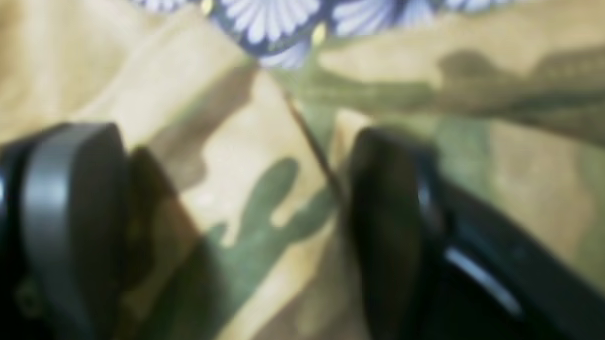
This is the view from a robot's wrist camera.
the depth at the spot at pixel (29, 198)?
79 mm
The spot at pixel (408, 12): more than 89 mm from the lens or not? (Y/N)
Y
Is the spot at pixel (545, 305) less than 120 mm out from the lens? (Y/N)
Y
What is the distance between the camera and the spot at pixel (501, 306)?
74 mm
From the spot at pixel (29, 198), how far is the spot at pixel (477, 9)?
118 mm
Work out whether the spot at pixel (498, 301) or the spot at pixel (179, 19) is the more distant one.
the spot at pixel (179, 19)
